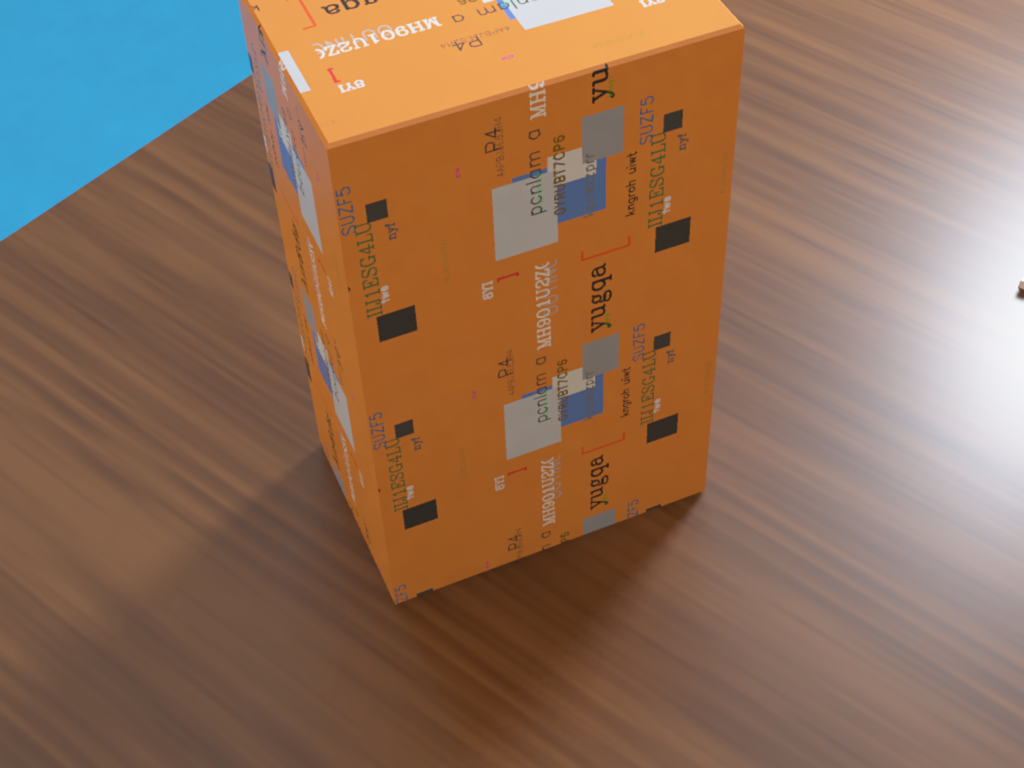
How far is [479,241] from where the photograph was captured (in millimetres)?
353

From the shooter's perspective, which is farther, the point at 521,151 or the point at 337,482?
the point at 337,482

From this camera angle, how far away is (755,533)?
0.447 meters

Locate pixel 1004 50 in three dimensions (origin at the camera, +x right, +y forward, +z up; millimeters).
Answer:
(182, 594, 123)

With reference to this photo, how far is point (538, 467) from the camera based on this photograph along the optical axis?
0.418 meters

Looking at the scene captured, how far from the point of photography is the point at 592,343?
39.3cm

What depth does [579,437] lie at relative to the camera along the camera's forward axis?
41.6cm

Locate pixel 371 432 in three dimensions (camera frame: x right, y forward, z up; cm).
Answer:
(-3.3, 38.2, -1.2)

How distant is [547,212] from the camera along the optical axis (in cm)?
35.6

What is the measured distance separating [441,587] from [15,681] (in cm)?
11.5

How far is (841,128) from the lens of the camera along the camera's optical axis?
1.857 ft

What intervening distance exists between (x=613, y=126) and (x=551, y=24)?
0.083 feet

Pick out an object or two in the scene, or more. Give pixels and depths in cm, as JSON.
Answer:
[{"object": "box", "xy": [502, 258], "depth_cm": 36.0}]

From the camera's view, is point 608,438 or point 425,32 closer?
point 425,32

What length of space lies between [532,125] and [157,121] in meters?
1.656

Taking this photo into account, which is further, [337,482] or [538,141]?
[337,482]

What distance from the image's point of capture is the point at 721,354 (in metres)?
0.494
